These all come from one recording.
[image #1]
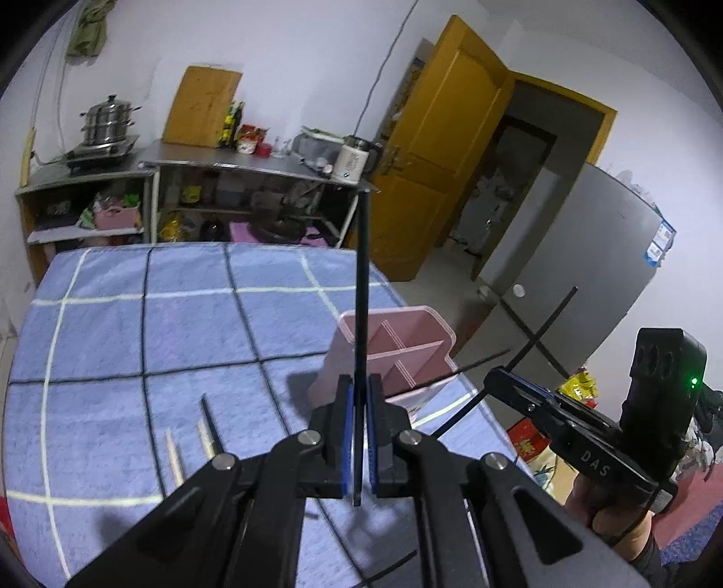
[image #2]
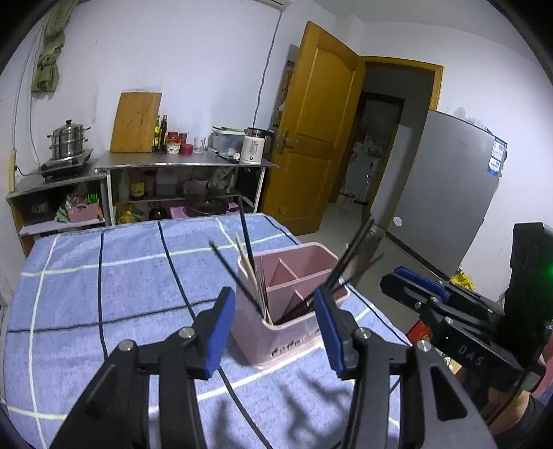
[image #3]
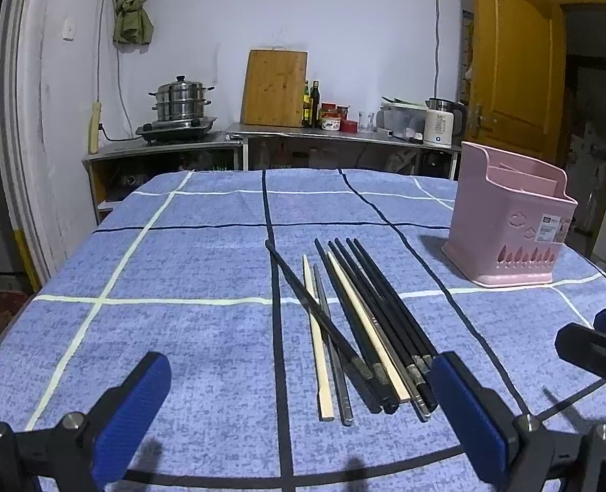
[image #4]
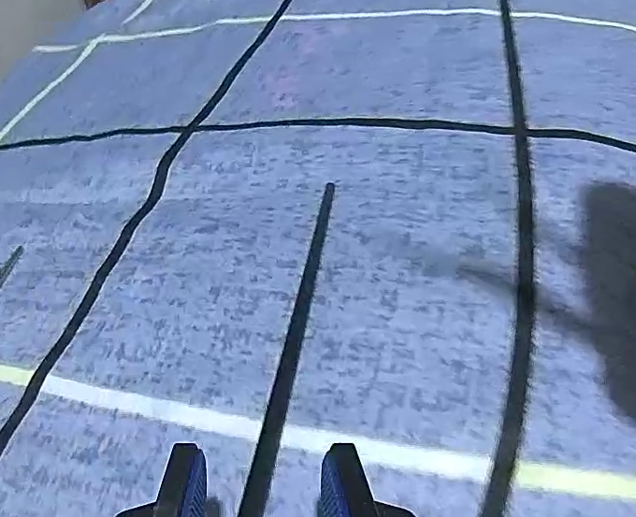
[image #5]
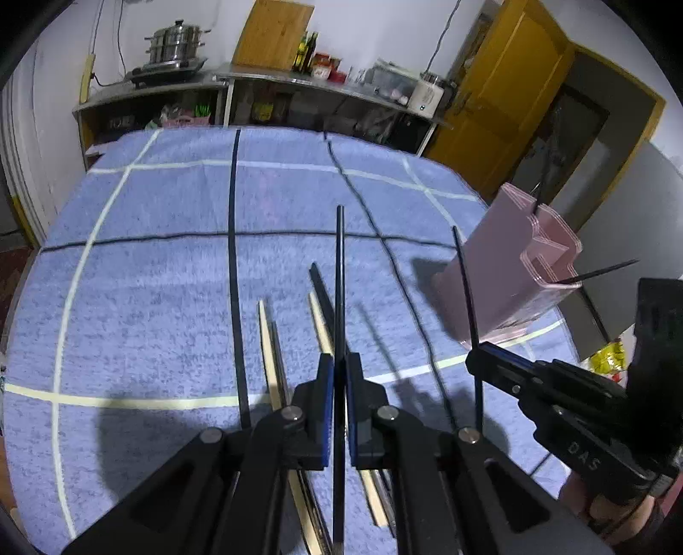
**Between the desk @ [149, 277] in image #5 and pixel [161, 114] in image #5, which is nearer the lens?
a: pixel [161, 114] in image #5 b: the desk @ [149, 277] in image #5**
b

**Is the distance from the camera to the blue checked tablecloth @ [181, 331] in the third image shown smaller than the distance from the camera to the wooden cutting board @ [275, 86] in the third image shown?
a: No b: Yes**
b

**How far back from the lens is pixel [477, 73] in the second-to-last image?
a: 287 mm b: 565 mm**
a

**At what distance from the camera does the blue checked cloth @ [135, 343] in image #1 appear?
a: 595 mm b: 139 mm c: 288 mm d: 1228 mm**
c

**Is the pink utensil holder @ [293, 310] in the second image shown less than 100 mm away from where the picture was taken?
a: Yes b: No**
b

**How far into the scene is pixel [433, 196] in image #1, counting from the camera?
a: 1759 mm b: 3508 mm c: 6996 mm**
a

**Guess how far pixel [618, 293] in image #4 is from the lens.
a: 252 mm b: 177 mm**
b

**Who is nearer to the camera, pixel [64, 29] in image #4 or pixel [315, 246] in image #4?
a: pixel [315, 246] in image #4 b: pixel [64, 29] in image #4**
a

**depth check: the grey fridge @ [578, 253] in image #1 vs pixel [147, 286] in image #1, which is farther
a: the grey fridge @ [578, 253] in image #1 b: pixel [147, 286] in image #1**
a

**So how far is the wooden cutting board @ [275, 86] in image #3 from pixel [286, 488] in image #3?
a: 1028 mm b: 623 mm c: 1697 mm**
c

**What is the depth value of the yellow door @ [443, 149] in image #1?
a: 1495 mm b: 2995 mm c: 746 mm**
a

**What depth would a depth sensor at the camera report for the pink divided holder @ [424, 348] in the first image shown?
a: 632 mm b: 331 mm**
b

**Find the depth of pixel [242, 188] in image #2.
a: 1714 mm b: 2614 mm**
a

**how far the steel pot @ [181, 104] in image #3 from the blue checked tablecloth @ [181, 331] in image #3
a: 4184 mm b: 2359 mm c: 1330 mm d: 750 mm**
c

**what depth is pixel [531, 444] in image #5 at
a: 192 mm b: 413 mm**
a

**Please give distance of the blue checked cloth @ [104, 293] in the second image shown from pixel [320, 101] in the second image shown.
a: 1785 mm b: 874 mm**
a

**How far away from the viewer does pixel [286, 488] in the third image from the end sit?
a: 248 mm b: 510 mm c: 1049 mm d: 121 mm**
d

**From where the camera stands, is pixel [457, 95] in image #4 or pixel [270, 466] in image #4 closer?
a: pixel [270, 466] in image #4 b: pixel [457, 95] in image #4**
a

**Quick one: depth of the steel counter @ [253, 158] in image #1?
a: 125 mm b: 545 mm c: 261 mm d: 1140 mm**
d

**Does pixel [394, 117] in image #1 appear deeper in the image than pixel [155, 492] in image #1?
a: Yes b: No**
a

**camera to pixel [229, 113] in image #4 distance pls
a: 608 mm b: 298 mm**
b

